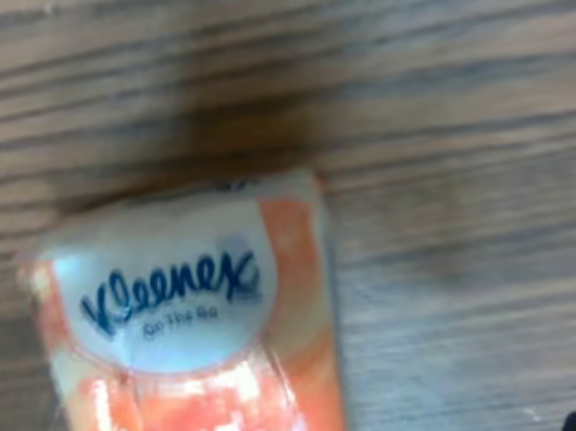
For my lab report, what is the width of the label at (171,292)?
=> 0.035 metres.
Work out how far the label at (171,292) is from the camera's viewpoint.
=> 0.096 metres.
